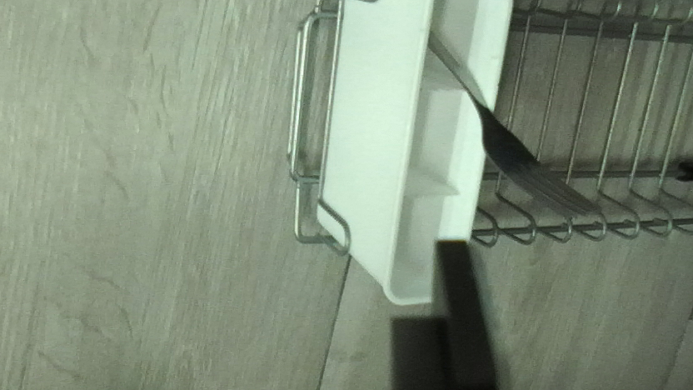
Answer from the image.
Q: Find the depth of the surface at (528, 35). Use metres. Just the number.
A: 0.534
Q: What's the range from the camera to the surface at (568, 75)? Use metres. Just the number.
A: 0.556
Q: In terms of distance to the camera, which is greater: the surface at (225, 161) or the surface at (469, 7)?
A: surface at (225, 161)
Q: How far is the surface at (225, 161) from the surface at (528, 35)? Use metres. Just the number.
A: 0.194
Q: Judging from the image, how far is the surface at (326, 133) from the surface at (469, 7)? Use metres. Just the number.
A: 0.109
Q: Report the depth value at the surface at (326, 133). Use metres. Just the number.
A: 0.481
